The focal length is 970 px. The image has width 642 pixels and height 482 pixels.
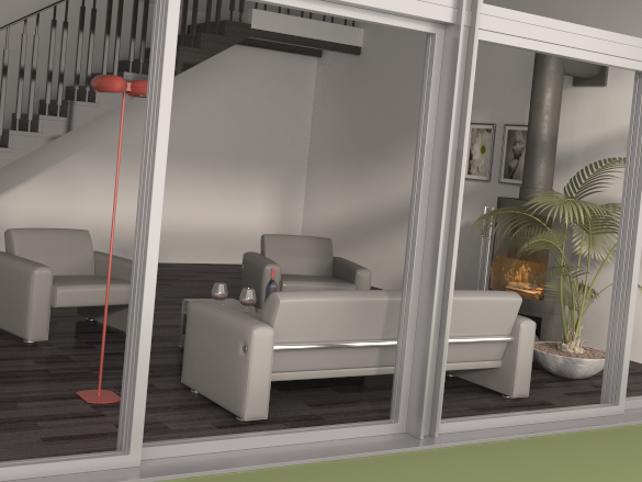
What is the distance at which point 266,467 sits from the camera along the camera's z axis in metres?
4.58

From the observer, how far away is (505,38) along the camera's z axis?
17.2 ft

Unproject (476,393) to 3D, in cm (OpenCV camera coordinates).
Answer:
(103, 100, 643)

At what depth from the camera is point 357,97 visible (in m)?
11.6

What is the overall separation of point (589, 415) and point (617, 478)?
1088mm

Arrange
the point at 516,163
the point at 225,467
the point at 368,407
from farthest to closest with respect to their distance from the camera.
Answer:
1. the point at 516,163
2. the point at 368,407
3. the point at 225,467

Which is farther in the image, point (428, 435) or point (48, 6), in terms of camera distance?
point (48, 6)

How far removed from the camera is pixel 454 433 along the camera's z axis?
212 inches

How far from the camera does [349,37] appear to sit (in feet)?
37.6

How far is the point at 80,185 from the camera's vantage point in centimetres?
1100

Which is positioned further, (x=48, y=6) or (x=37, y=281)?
(x=48, y=6)

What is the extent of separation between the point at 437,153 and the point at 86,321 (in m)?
3.71

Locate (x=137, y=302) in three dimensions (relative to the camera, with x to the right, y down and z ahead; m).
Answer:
(-0.81, 0.27, 4.36)

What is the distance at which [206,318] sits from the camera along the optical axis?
5613 millimetres

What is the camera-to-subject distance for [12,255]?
7043 mm

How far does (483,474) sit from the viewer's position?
15.6 ft

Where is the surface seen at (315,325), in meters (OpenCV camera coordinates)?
(-0.03, 0.47, 5.44)

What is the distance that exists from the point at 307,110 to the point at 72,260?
18.3 ft

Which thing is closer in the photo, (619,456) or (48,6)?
(619,456)

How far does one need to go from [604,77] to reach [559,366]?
277 centimetres

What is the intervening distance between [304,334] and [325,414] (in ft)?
1.70

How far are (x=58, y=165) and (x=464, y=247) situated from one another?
15.0 feet

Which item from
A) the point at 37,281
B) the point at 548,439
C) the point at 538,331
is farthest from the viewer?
the point at 538,331
